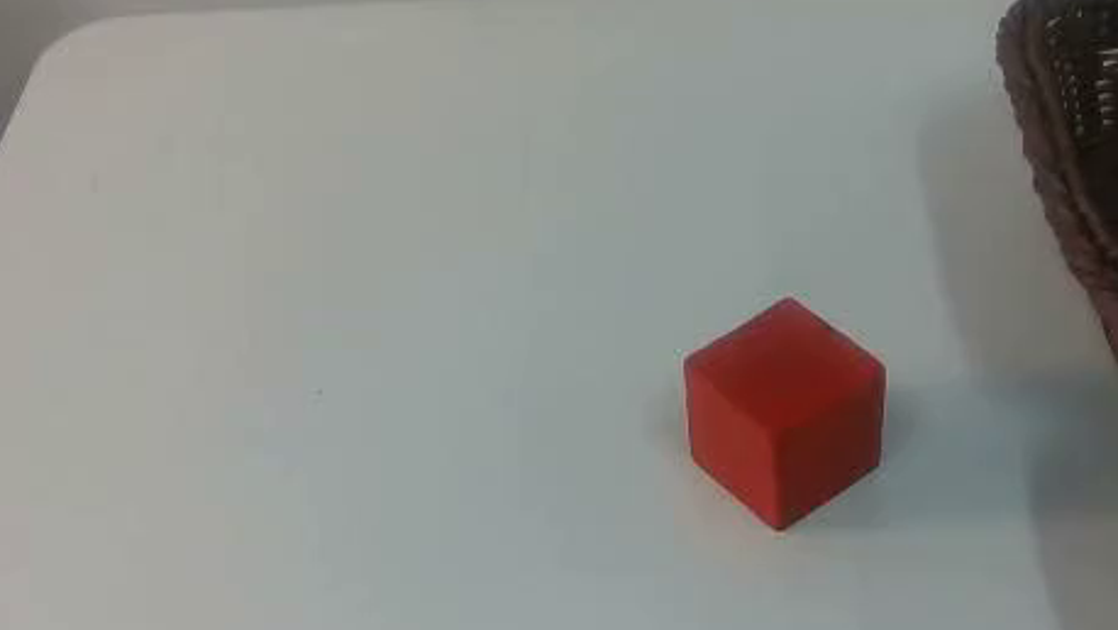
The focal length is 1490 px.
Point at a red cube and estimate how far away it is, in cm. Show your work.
Pixel: (787, 394)
Edge pixels: (700, 465), (871, 356)
Size in the image = √((871 − 700)² + (465 − 356)²) = 203 px
Physical size ≈ 7.2 cm
Distance from the camera = focal length × physical size ÷ size in the image = 1490 × 7.2 ÷ 203 = 52.8 cm
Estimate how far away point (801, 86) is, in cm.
68.5
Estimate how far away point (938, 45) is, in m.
0.699
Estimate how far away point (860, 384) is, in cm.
49.2
